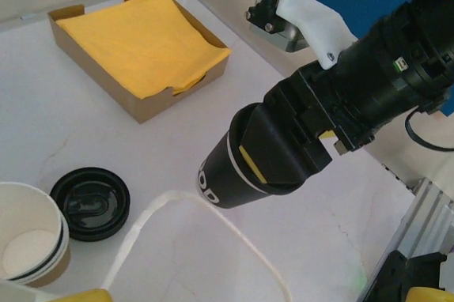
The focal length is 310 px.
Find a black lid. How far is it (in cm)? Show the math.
Location: (92, 197)
Edge pixels: (78, 169), (109, 236)
Size in the image = sqrt((109 - 78)^2 + (236 - 169)^2) = 74 px
True size: about 9.3 cm
Depth = focal length * true size / size in the image = 310 * 9.3 / 74 = 39.0 cm
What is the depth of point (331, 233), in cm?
52.6
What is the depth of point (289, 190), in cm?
24.6
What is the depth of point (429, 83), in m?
0.17
